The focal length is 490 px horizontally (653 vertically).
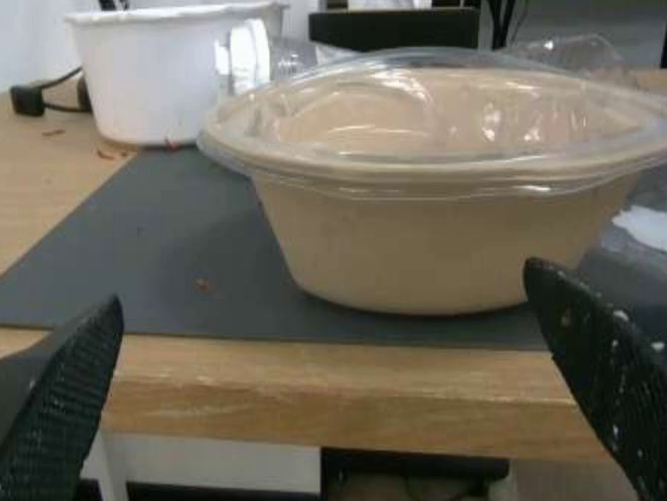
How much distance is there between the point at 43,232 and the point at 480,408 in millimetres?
275

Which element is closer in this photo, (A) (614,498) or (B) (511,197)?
(B) (511,197)

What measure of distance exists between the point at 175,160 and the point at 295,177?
274mm

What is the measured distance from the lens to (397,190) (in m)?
0.164

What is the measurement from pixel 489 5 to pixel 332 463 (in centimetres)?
152.9

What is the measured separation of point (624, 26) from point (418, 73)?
284.3 centimetres

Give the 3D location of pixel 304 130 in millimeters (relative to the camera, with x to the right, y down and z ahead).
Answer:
(-15, -45, 243)

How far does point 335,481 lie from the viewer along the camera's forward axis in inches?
46.51

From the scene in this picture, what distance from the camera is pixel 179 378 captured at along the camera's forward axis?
0.188 meters

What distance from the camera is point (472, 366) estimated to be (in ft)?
0.649

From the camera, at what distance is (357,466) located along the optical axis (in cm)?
121.1

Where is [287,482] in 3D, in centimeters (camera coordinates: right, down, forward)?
(-10.8, 39.8, 109.5)

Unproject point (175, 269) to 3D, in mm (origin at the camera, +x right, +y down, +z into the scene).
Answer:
(-86, 8, 255)

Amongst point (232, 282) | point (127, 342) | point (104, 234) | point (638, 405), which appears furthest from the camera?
point (104, 234)

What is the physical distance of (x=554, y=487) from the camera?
3.942 feet

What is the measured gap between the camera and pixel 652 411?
0.276 ft

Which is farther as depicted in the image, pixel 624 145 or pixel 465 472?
pixel 465 472

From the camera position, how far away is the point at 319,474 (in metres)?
1.084

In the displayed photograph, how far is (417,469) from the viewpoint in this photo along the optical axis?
1.215m

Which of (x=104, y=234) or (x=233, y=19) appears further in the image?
(x=233, y=19)

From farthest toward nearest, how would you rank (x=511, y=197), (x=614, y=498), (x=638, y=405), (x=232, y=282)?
1. (x=614, y=498)
2. (x=232, y=282)
3. (x=511, y=197)
4. (x=638, y=405)

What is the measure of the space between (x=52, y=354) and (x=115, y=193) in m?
0.295
